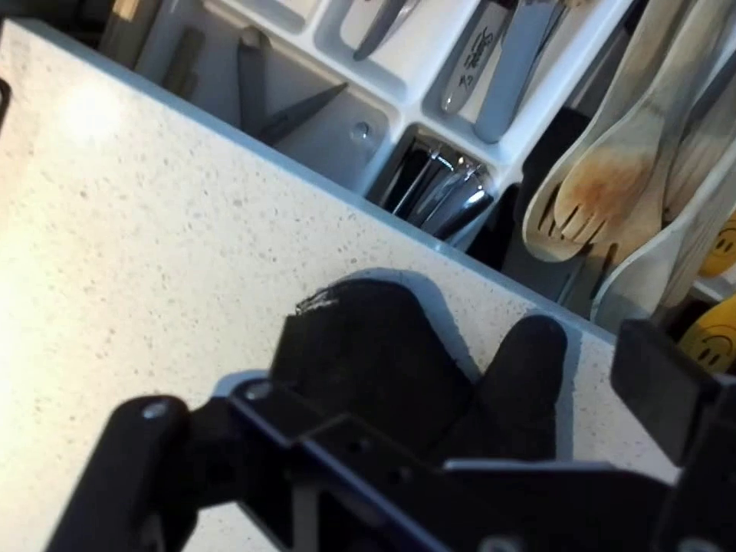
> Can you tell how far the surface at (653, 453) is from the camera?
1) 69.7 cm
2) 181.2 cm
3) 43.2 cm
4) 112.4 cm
3) 43.2 cm
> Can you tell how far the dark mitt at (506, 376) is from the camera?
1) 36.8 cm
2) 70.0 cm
1) 36.8 cm
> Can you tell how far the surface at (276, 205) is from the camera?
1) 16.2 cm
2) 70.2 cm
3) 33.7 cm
3) 33.7 cm
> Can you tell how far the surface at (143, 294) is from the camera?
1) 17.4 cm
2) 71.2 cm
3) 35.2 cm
3) 35.2 cm
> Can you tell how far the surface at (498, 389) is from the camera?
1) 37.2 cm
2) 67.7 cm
1) 37.2 cm
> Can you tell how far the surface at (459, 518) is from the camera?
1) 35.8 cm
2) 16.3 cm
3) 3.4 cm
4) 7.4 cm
4) 7.4 cm
